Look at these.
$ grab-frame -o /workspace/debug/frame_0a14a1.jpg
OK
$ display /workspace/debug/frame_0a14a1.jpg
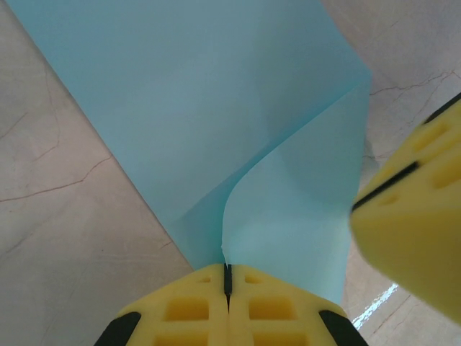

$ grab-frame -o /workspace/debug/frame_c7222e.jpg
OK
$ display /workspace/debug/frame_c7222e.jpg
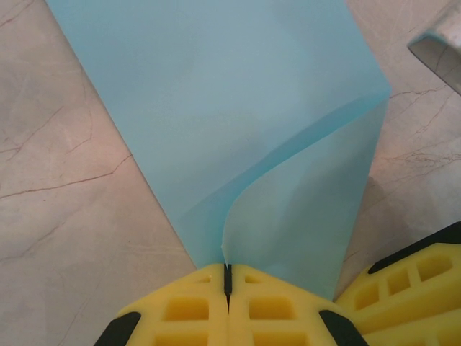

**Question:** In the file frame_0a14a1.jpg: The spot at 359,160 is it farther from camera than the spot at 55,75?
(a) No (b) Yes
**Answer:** b

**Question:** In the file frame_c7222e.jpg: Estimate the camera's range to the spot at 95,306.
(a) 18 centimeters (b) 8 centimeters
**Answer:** b

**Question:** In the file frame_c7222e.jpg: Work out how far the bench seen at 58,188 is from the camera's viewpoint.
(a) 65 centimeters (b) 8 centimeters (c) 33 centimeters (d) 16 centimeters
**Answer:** b

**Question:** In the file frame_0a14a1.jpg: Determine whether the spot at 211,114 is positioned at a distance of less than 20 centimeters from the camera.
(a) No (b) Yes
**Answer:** b

